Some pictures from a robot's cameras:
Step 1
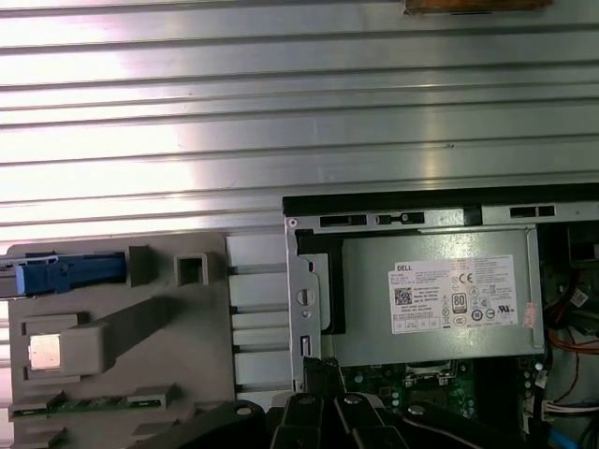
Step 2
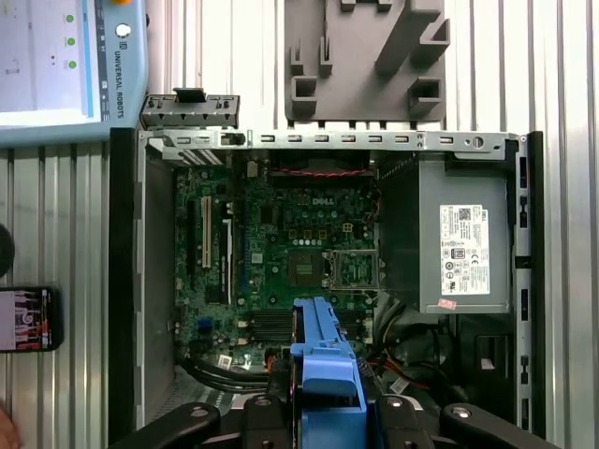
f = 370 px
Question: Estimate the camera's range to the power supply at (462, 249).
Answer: The power supply at (462, 249) sits about 31.8 centimetres away.

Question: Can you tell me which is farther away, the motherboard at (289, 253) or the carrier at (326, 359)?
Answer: The motherboard sits farther back.

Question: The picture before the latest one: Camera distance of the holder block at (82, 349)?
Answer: Maybe 22.7 centimetres.

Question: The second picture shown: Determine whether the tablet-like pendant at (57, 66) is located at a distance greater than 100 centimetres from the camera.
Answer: Nope.

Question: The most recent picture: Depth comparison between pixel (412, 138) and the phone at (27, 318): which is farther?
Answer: Farther: the phone at (27, 318)

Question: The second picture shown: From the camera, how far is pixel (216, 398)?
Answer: Somewhere near 40.8 centimetres.

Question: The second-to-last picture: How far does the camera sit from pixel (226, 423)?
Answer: That's 9.7 centimetres.

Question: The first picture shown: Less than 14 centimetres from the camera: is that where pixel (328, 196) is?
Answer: Nope.

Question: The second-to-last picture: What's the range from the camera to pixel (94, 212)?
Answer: It's 37.5 centimetres away.

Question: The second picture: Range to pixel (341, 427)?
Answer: 11.5 centimetres from the camera.

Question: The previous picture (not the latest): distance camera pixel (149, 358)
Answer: 36.4 centimetres, roughly.

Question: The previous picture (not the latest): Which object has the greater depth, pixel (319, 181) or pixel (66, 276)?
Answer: Pixel (319, 181) is the more distant one.

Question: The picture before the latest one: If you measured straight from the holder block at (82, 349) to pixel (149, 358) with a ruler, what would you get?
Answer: Roughly 14.8 centimetres.

